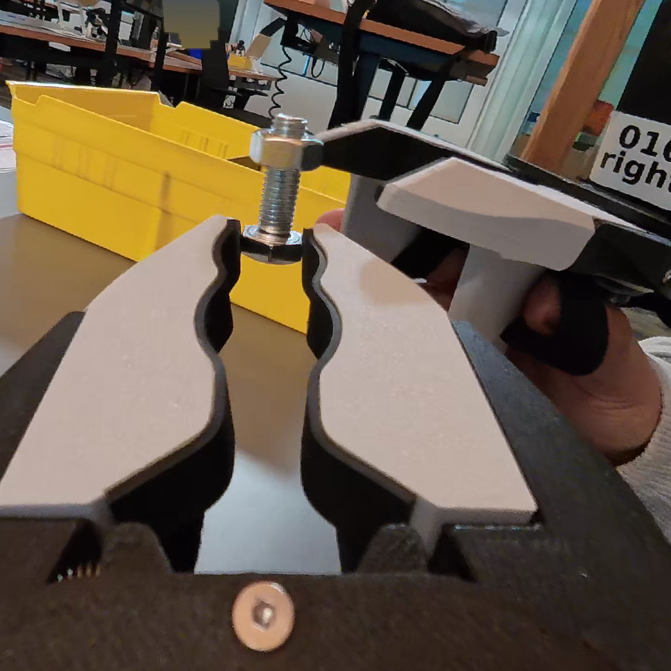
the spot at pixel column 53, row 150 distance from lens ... 35 centimeters
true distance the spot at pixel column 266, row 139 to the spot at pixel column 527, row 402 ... 8 centimeters
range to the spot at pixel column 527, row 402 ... 8 centimeters
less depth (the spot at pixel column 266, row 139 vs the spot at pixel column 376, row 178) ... the spot at pixel column 266, row 139
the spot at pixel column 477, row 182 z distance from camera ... 13 centimeters
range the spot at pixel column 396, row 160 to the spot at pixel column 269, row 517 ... 16 centimeters
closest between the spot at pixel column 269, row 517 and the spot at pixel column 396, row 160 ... the spot at pixel column 396, row 160
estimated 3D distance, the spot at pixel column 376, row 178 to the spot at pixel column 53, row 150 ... 31 centimeters
